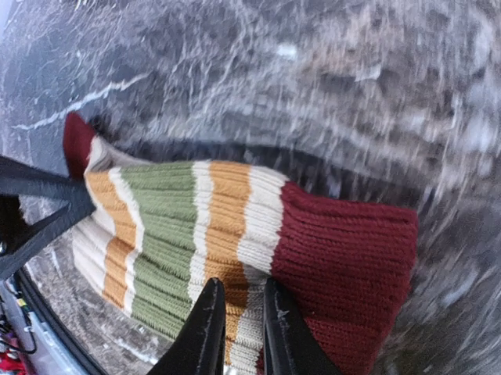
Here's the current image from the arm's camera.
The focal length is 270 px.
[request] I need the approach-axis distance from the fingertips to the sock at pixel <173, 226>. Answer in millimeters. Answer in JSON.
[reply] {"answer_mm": 26}
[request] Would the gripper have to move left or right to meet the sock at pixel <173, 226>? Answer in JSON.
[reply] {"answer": "left"}
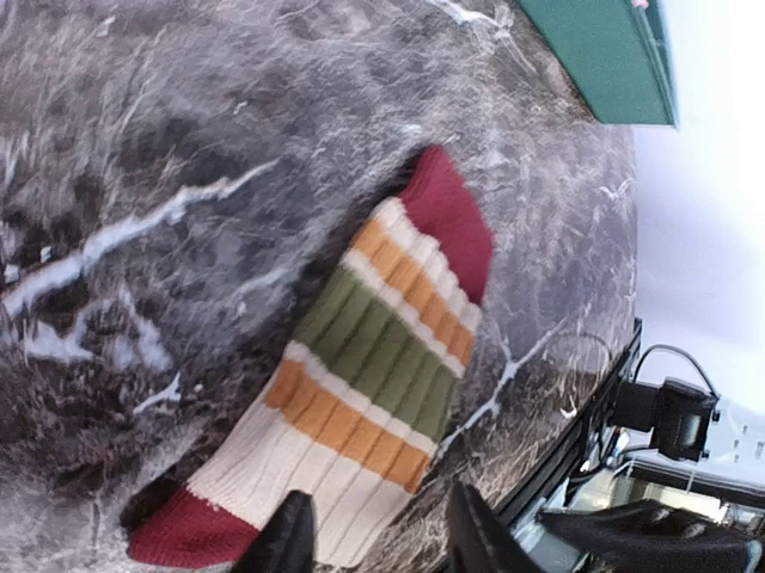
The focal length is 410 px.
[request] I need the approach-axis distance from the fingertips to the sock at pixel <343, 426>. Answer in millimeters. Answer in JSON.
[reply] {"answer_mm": 48}
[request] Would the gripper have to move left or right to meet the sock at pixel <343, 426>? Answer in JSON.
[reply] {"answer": "left"}
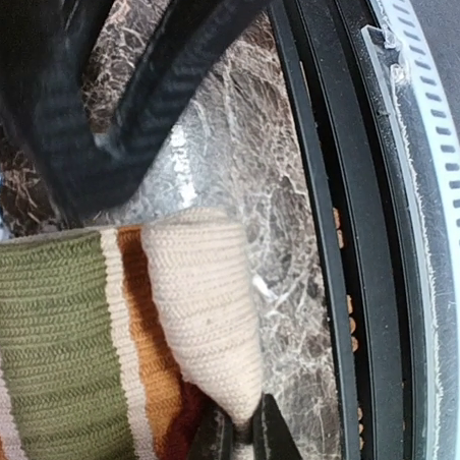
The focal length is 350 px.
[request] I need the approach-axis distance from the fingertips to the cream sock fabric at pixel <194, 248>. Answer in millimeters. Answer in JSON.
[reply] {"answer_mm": 9}
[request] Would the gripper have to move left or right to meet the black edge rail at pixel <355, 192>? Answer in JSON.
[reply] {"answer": "right"}
